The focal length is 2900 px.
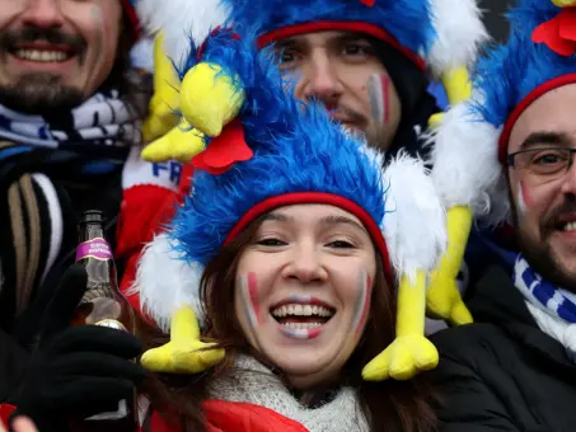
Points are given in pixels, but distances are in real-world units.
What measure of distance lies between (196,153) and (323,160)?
479 millimetres

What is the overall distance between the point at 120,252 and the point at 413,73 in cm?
121

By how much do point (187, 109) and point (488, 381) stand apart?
1.11 m

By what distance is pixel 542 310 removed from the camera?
8252mm

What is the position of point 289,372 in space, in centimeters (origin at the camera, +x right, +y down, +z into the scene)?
(0, 41, 752)

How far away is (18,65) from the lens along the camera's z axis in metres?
9.55

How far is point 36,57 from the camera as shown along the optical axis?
9.60 metres

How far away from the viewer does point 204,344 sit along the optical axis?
294 inches

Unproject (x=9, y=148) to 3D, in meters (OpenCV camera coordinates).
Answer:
(-0.88, -0.22, 9.23)

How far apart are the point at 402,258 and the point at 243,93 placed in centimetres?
62

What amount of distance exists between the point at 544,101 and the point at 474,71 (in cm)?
73

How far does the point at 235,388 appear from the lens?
7.39 m

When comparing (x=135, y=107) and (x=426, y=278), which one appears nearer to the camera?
(x=426, y=278)

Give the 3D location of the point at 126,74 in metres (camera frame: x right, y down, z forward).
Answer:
(-0.56, -0.49, 10.05)

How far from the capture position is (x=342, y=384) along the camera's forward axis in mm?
7654

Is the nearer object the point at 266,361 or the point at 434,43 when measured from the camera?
the point at 266,361

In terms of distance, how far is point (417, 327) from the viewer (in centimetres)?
764

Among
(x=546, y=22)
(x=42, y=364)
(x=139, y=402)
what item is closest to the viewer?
(x=42, y=364)

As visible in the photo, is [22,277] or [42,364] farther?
[22,277]

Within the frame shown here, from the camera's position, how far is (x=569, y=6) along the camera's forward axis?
855cm

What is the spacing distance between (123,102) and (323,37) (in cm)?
85

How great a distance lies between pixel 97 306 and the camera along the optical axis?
7.26m

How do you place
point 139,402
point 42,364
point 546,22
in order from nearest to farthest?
point 42,364 < point 139,402 < point 546,22
